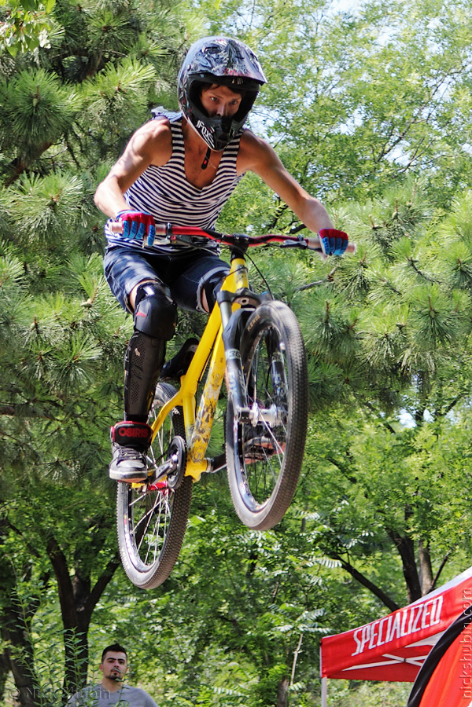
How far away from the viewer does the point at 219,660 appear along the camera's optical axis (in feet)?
87.5

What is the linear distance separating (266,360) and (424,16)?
3595cm

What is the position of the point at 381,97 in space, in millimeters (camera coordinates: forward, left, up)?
(36375, -3128, 5488)

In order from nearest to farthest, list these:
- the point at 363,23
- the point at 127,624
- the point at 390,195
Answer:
the point at 390,195
the point at 127,624
the point at 363,23

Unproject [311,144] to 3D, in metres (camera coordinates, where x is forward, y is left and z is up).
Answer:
(35.75, -1.60, 4.40)

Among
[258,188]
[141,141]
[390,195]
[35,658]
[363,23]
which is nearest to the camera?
[141,141]

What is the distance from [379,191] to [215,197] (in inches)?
1059

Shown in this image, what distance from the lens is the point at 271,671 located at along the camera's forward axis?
24.4 metres

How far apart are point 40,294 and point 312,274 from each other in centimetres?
216

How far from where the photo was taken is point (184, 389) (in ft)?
22.2

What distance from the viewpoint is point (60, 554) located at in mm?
25297

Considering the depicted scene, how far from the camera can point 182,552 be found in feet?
90.8

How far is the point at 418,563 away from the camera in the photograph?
46344 mm

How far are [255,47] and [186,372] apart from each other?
29.1 m

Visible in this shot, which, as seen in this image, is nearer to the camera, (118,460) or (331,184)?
(118,460)

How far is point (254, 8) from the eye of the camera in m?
38.6

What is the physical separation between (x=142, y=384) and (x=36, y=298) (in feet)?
13.3

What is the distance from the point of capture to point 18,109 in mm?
11531

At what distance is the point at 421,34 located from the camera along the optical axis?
3997cm

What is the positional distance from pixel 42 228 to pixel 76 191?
324 mm

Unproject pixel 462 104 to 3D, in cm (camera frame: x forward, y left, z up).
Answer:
(3675, -491, 539)

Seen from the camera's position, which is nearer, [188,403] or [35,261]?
[188,403]

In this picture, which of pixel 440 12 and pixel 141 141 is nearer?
pixel 141 141
